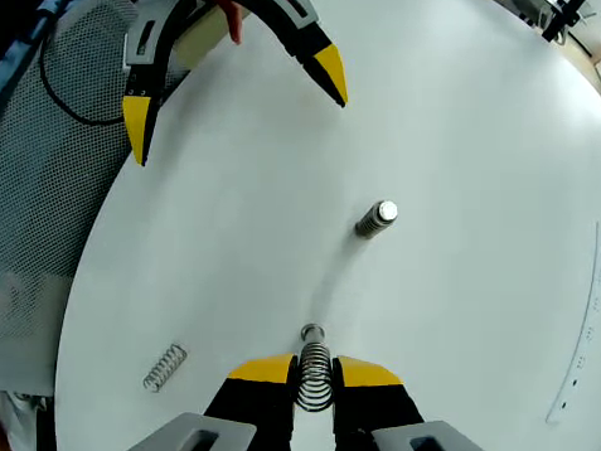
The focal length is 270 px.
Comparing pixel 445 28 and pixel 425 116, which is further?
pixel 445 28

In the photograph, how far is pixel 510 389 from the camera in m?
0.172

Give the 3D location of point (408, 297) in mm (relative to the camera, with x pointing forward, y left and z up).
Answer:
(195, -86, -58)

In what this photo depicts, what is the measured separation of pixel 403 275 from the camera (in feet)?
0.651

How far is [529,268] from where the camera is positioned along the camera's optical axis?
198mm

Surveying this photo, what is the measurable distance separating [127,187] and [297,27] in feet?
0.656

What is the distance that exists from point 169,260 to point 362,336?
165mm

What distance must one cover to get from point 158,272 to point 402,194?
21.4cm

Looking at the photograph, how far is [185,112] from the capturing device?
0.228 metres

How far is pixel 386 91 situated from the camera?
235mm

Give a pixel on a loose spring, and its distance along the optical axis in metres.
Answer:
(164, 365), 0.176 metres

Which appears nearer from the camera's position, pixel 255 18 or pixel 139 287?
pixel 139 287

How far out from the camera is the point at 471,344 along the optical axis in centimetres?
18.5

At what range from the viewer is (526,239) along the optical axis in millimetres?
204

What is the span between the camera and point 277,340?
0.617 feet

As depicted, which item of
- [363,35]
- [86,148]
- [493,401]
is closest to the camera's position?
[493,401]

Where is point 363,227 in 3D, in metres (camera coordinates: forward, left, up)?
(0.189, -0.045, -0.001)

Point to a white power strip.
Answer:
(587, 336)

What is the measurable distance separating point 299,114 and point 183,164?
113mm
